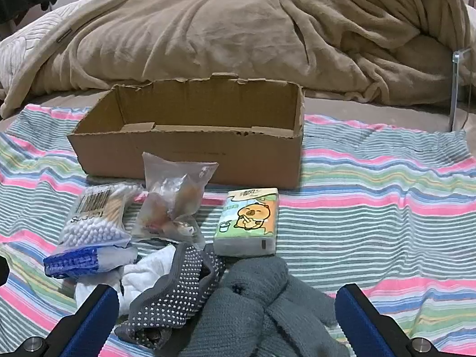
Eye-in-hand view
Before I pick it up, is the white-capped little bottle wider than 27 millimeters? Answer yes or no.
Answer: No white-capped little bottle in view
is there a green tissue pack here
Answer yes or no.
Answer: Yes
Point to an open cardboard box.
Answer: (195, 141)
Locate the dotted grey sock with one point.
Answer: (172, 299)
